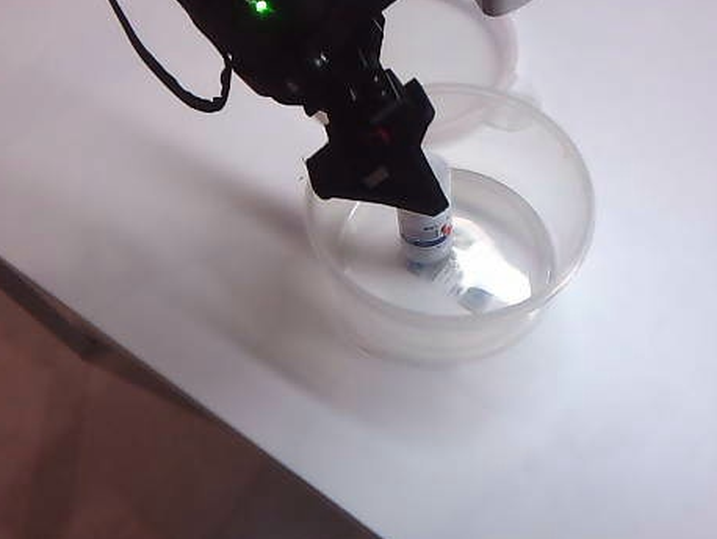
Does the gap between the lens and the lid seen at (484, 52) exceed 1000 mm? No.
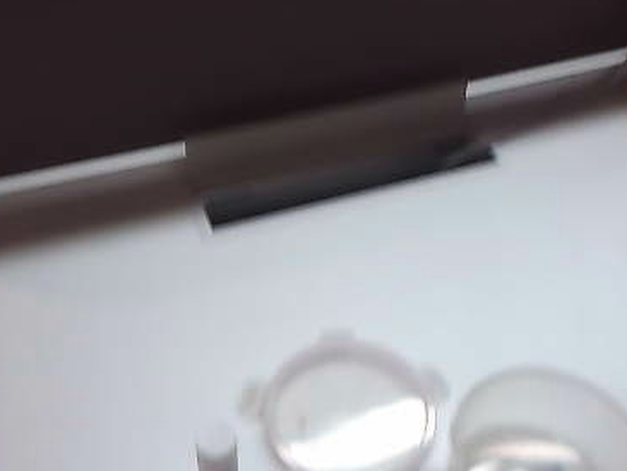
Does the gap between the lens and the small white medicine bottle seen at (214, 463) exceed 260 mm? Yes.
